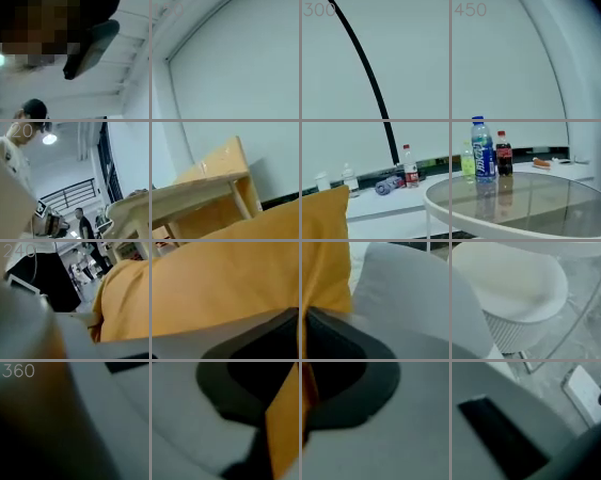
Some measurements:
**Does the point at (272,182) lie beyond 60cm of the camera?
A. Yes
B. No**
A

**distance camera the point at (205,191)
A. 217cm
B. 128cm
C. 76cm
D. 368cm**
C

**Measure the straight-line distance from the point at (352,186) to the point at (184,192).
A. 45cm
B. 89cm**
B

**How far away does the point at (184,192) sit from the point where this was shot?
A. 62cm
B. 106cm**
A

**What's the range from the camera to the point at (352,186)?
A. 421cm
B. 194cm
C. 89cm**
C

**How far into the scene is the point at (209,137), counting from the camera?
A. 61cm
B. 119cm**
B

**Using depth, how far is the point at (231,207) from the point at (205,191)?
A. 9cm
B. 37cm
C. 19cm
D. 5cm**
B

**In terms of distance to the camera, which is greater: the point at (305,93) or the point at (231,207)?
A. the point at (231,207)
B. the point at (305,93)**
A

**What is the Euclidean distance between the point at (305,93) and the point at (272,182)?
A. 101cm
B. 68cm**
B

